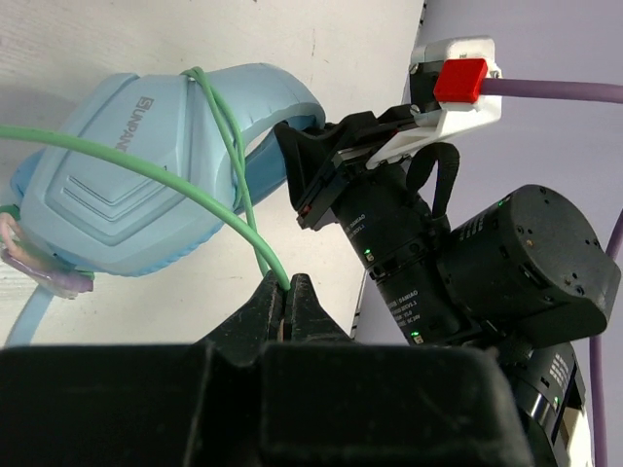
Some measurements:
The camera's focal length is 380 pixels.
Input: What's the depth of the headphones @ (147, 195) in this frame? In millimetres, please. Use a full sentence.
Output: The headphones @ (147, 195) sits 182 mm from the camera.
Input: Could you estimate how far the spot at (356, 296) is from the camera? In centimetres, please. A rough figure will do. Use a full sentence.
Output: From the lens, the spot at (356, 296) is about 78 cm away.
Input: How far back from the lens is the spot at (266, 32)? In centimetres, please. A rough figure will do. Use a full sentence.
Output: The depth of the spot at (266, 32) is 44 cm.
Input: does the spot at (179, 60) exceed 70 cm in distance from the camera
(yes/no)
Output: No.
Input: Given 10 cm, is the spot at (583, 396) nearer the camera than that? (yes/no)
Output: No.
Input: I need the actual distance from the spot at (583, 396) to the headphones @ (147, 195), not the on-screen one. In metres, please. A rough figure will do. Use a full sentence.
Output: The direct distance between the spot at (583, 396) and the headphones @ (147, 195) works out to 0.30 m.
